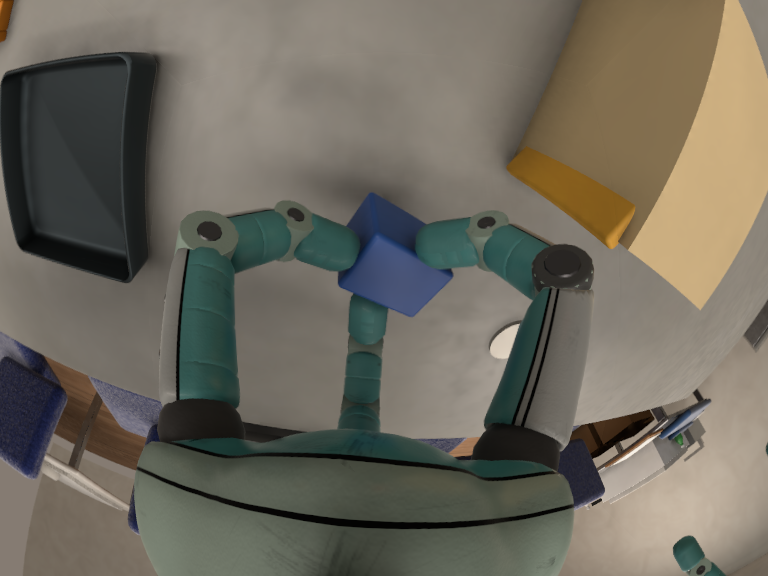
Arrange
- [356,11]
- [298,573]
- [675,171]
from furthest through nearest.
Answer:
[356,11] → [675,171] → [298,573]

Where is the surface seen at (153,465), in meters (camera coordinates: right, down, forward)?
(-0.038, 0.029, 0.033)

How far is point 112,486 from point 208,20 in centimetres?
606.5

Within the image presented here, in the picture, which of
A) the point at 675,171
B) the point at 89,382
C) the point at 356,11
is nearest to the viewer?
the point at 675,171

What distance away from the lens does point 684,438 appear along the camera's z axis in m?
1.299

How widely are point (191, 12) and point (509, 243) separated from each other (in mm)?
187

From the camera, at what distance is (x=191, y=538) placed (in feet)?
0.079

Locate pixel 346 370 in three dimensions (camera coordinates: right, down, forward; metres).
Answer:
(-0.018, 0.040, 0.139)

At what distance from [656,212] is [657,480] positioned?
4.657 m

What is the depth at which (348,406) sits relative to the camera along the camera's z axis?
0.427ft

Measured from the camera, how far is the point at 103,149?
0.111 meters

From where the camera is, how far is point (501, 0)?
3.85 inches

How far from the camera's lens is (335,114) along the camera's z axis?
0.135 metres

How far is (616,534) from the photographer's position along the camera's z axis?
222.2cm

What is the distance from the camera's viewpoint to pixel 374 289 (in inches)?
4.83

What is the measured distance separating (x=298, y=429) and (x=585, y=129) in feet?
1.255

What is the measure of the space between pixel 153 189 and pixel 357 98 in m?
0.133

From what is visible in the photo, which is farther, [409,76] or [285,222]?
[409,76]

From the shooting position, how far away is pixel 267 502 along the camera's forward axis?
0.023 meters

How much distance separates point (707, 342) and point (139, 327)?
3.547 feet

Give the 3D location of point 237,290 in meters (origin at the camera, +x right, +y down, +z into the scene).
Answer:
(-0.103, 0.002, 0.193)

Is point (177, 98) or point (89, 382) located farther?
point (89, 382)

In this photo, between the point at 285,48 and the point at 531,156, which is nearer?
the point at 285,48
